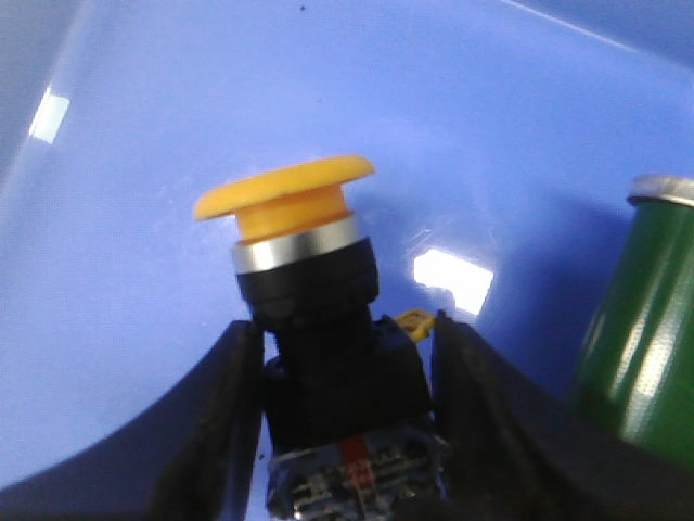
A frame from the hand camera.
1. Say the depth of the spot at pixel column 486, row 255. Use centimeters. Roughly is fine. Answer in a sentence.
In camera coordinates, the spot at pixel column 486, row 255 has a depth of 18 cm.
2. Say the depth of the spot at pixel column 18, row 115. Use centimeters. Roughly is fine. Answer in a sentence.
In camera coordinates, the spot at pixel column 18, row 115 has a depth of 18 cm.
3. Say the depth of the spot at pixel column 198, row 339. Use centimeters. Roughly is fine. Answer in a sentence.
In camera coordinates, the spot at pixel column 198, row 339 has a depth of 18 cm.
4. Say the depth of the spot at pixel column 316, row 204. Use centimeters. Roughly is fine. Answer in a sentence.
In camera coordinates, the spot at pixel column 316, row 204 has a depth of 11 cm.
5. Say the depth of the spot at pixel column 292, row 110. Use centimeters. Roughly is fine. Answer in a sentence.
In camera coordinates, the spot at pixel column 292, row 110 has a depth of 19 cm.
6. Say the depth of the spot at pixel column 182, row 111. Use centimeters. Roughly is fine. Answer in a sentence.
In camera coordinates, the spot at pixel column 182, row 111 has a depth of 19 cm.
